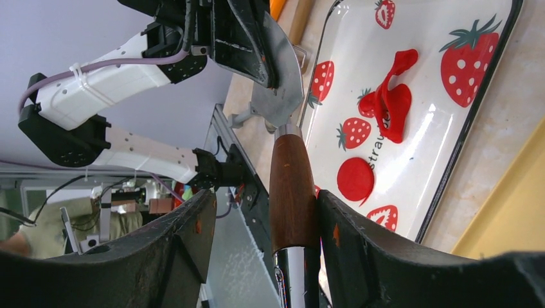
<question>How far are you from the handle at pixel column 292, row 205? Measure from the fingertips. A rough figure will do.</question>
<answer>0.02 metres.</answer>
